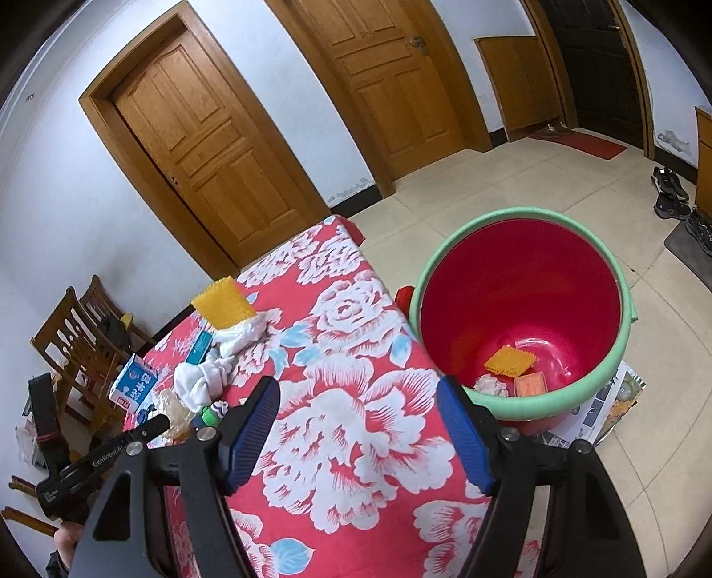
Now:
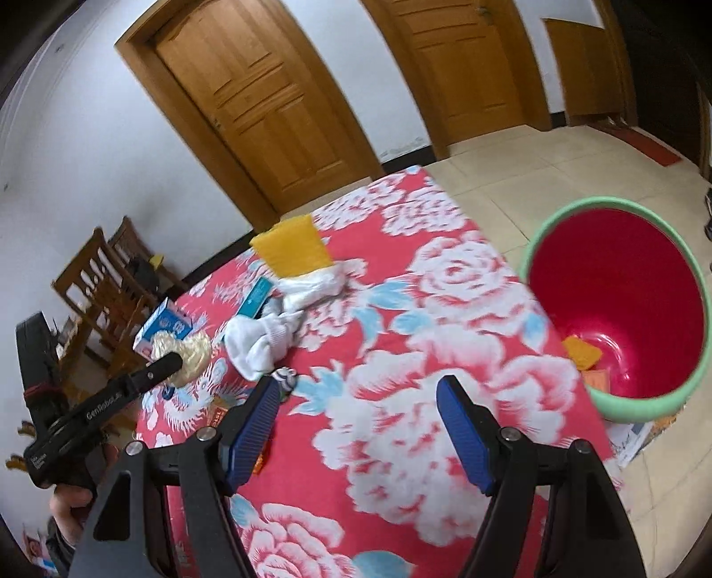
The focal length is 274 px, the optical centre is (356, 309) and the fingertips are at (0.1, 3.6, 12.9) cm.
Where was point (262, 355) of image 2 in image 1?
[201, 392]
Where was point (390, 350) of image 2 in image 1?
[291, 379]
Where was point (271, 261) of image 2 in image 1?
[208, 317]
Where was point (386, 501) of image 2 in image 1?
[289, 497]
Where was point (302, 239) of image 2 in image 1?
[227, 297]
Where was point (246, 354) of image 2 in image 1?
[190, 392]
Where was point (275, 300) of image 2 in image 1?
[215, 349]
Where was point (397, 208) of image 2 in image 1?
[310, 259]
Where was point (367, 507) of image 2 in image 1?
[277, 503]
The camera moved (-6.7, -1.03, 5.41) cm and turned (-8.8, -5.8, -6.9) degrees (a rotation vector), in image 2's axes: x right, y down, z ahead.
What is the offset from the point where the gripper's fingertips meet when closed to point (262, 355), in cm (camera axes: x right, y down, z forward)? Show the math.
Same point in image 1: (201, 392)
Lens distortion: too large to triangulate
Depth by eye ~ 22.3 cm
Right of the camera ~ -8.1 cm
Down from the camera ~ 4.0 cm
From the fingertips = (right, down, depth) - fingertips = (-8.1, 4.0, 22.3) - (0.1, 3.6, 12.9) = (-8.2, 0.4, 9.4) cm
Between the fingers? no
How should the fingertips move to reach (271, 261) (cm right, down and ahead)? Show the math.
Same point in image 1: (208, 317)
Lens distortion: too large to triangulate
Depth by eye ~ 29.2 cm
Right of the camera ~ -9.5 cm
Down from the camera ~ -5.3 cm
From the fingertips = (right, down, depth) - fingertips = (-9.5, -5.3, 29.2) - (0.1, 3.6, 12.9) = (-9.6, -8.9, 16.3) cm
Between the fingers? no
